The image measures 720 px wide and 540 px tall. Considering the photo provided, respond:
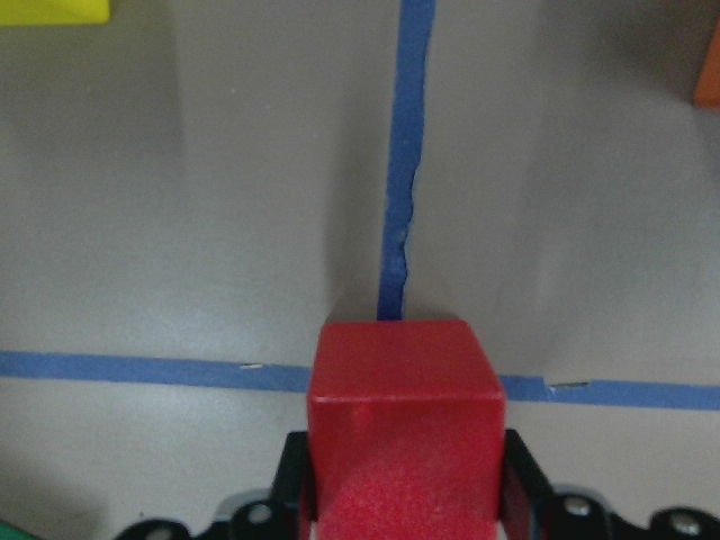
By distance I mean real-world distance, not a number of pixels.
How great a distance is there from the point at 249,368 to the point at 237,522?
76mm

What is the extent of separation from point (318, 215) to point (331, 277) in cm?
2.1

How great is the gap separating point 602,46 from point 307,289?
0.114m

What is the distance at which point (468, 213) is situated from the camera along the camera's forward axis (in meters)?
0.164

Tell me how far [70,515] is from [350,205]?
0.160m

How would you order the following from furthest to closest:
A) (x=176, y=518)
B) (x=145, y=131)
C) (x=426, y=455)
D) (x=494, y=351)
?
1. (x=176, y=518)
2. (x=494, y=351)
3. (x=145, y=131)
4. (x=426, y=455)

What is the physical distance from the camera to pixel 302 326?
17.5 cm

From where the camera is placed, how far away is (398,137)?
0.158 m

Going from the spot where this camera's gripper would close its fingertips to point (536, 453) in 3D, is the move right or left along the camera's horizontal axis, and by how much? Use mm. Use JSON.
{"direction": "right", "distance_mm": 51}

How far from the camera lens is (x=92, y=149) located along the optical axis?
159 mm

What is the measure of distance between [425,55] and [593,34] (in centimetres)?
4.8

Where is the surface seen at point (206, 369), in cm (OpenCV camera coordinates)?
(-5.4, 3.4, 18.0)

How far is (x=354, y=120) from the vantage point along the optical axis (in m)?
0.156

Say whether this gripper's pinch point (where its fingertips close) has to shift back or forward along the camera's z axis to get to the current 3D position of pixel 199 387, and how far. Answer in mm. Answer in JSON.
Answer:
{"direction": "forward", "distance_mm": 22}

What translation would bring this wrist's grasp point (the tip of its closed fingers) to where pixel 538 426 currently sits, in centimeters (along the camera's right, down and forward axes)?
(5.1, -0.2, 2.6)

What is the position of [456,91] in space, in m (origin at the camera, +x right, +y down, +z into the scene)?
(0.028, -0.052, 0.154)

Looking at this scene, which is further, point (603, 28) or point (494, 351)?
point (494, 351)

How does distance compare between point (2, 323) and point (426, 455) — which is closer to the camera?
point (426, 455)

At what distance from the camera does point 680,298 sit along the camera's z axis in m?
0.172

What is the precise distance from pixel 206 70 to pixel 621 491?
0.667 ft

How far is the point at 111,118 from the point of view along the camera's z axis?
0.513 feet

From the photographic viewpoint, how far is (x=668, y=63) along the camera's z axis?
5.95 inches

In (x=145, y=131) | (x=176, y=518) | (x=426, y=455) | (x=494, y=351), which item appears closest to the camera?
(x=426, y=455)

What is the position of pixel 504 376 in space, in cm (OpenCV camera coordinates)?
(4.9, 3.7, 18.0)

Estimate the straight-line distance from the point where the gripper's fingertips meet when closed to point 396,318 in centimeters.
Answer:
4.4

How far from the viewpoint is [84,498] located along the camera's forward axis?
0.642ft

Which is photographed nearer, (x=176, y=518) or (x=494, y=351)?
(x=494, y=351)
